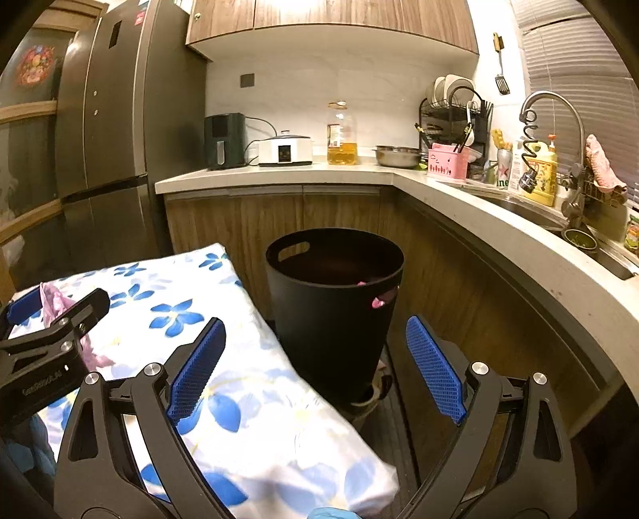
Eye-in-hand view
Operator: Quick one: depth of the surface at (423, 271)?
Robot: 64.0cm
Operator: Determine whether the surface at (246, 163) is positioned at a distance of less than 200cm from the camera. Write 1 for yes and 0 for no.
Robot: 1
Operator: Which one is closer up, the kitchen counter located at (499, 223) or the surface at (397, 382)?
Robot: the kitchen counter located at (499, 223)
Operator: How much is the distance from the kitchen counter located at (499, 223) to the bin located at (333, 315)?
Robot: 27.5cm
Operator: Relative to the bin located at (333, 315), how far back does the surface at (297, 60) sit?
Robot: 78.7cm
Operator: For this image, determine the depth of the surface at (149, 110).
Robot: 69.3cm
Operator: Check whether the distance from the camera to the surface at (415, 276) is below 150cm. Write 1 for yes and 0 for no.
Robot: 1
